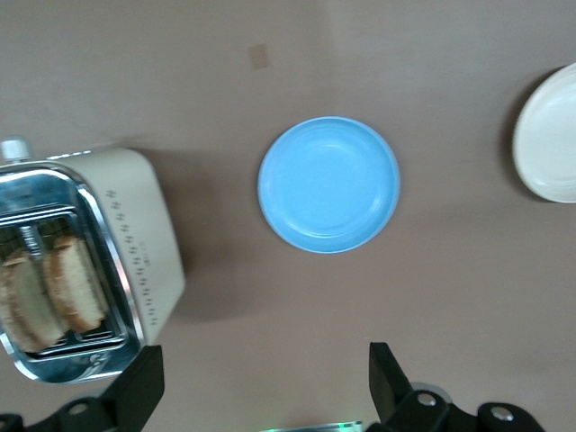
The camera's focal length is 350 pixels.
Which is larger in real life: the slice or the blue plate at pixel (328, 179)? Format: JSON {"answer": "blue plate"}
Horizontally in the image, is the toaster on the left or the right of the blue plate at pixel (328, 179)? Format: JSON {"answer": "left"}
Is the slice found to the left or right of the blue plate at pixel (328, 179) in this wrist-cam image? Format: JSON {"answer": "left"}
Does the blue plate at pixel (328, 179) lie farther from the camera than the slice, or closer to it? Format: JSON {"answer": "farther"}
Does the toaster lie farther from the camera than the blue plate at pixel (328, 179), or closer to it? Format: JSON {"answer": "closer"}
Is the toaster down or up from the slice as it appears in the image? Format: JSON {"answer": "up"}
